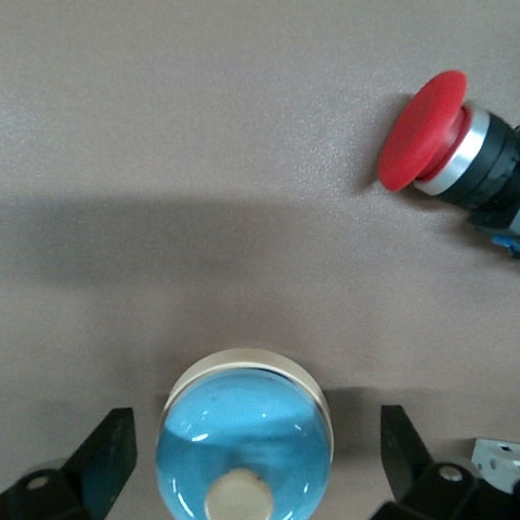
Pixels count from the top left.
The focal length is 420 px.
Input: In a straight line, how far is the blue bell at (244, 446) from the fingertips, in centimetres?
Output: 4.0
